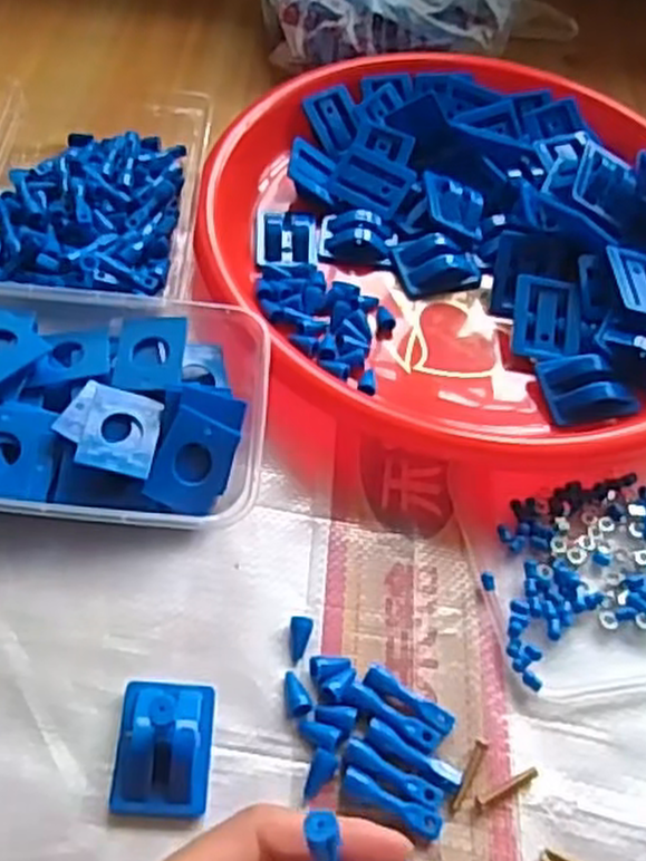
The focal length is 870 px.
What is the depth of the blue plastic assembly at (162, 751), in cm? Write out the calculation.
Opposite edges: (161, 682), (161, 819)
True size ≈ 5.0 cm
Apparent size = 819 − 682 = 137 px
Depth = focal length × true size / apparent size = 870 × 5.0 / 137 = 31.8 cm
